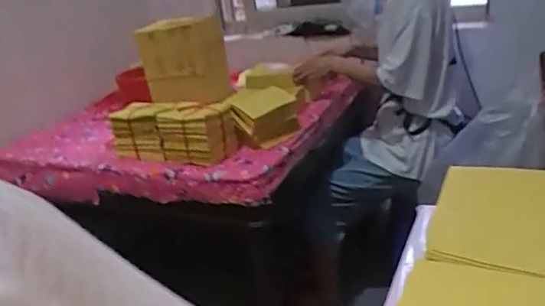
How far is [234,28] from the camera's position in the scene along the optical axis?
240.8 centimetres

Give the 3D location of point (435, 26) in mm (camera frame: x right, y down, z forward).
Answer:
(478, -371, 1515)

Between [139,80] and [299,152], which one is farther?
[139,80]

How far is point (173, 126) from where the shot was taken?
136.1 centimetres

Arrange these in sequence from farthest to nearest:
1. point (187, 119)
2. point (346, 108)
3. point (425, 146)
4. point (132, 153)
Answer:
point (346, 108) > point (425, 146) > point (132, 153) > point (187, 119)

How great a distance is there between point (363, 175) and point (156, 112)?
2.367ft

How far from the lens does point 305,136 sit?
147.0cm

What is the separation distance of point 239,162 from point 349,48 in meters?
0.77

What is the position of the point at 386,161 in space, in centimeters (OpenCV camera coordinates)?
(37.5, 2.9, 170.7)

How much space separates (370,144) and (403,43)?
0.36 m

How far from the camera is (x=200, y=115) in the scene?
134.1cm

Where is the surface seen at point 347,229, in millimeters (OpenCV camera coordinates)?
(271, 276, 1879)

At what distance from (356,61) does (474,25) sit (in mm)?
492

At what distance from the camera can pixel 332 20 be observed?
79.37 inches

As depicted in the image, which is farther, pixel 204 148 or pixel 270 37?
pixel 270 37

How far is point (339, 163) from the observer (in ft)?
6.13

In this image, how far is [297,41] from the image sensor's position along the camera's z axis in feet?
7.09

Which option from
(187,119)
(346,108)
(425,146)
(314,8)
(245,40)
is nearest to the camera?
(187,119)

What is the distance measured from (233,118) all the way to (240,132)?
42mm

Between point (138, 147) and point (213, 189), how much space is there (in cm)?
28.0

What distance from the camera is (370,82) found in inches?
63.60

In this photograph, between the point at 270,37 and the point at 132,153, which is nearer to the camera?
the point at 132,153

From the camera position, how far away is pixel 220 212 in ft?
4.39
